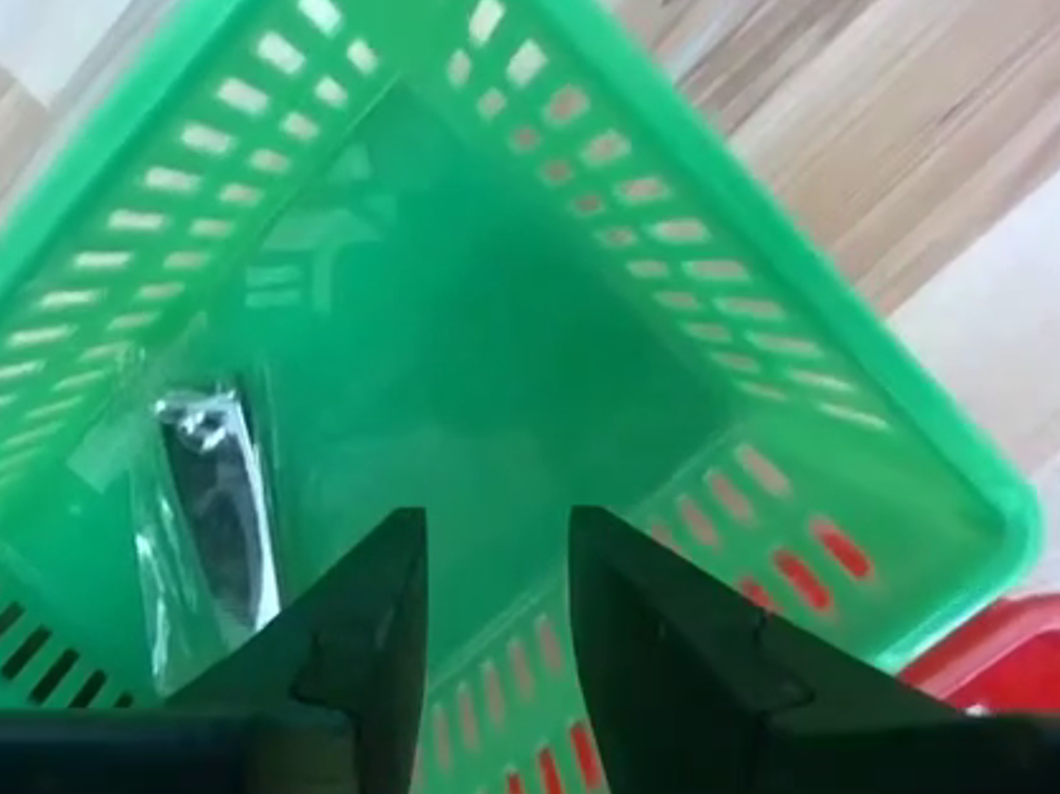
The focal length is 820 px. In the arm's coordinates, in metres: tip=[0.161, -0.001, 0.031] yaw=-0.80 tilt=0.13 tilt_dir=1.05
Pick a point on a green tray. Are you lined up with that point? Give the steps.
Green tray: at (455, 341)
Going straight down, the gripper lands at: (498, 450)
Offset right in the picture ≈ -0.009 m
Offset up in the picture ≈ 0.021 m
Picture right, in the arm's axes = (cos(yaw), sin(yaw)) = (cos(-0.80), sin(-0.80)) = (0.697, -0.717)
Picture up, in the arm's axes = (-sin(yaw), cos(yaw)) = (0.717, 0.697)
Move = offset right × picture right + offset up × picture up = -0.009 × (0.697, -0.717) + 0.021 × (0.717, 0.697) = (0.009, 0.021) m
New position = tip + move = (0.161, -0.001) + (0.009, 0.021) = (0.170, 0.020) m
Length of the move = √(0.009² + 0.021²) = 0.023 m
Lined up (within 0.02 m)? 0.023 ≥ 0.02, so no
